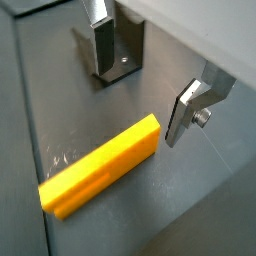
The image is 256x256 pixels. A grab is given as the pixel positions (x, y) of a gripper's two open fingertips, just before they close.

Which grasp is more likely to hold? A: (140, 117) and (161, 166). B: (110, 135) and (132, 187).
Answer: B

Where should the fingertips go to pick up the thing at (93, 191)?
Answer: [[97, 146], [114, 197]]

